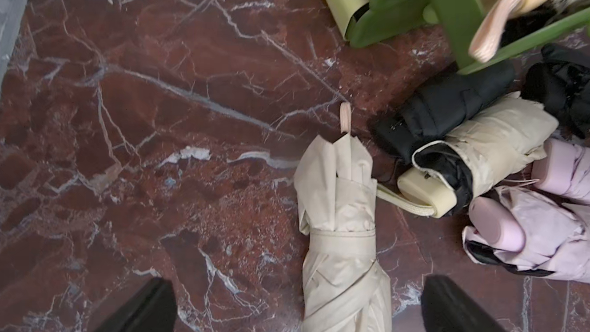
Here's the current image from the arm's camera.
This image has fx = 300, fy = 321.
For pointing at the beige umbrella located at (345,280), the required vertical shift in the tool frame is down.
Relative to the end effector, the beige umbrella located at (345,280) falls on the right.
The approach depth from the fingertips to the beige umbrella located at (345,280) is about 10.0 centimeters.
